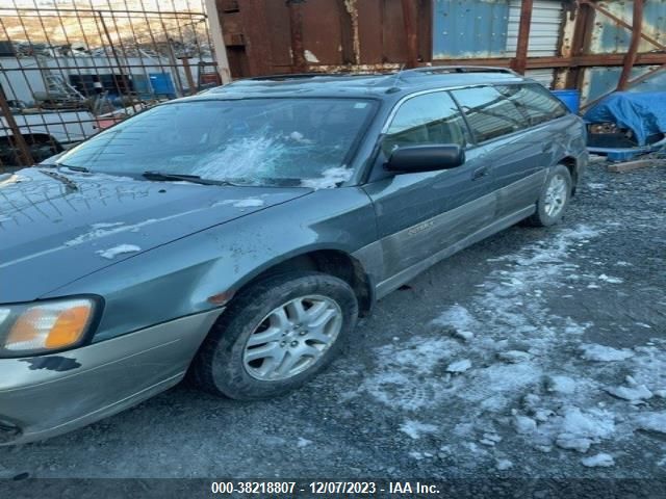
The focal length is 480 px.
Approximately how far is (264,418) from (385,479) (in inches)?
24.3

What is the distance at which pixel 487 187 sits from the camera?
323 centimetres

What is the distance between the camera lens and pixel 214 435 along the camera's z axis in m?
2.07

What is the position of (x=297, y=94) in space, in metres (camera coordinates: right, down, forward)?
(-0.22, -0.93, 2.85)

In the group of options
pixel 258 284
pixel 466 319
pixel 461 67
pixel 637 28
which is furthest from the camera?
pixel 637 28

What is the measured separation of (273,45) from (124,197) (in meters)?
4.69

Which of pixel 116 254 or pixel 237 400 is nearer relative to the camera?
pixel 116 254

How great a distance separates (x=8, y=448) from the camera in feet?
6.60

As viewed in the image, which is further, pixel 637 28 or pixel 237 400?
pixel 637 28

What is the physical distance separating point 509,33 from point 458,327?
275 inches

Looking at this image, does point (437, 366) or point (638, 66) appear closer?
point (437, 366)

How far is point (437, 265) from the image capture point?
374 cm

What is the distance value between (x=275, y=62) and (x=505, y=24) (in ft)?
13.7

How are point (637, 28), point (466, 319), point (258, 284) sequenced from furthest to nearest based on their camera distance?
point (637, 28), point (466, 319), point (258, 284)

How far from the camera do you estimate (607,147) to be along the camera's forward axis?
703 centimetres

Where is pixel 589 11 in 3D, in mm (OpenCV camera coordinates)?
(4664, -4323, 8656)

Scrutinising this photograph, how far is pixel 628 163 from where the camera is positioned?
6359 mm

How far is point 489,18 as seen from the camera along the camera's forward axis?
25.2 ft

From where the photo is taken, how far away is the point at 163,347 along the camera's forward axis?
1771 millimetres

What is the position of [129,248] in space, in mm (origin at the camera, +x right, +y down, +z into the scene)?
(-746, -2, 1745)

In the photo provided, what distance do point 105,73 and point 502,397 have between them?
1271cm

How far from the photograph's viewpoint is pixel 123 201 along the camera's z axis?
216cm

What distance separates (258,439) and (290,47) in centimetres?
557
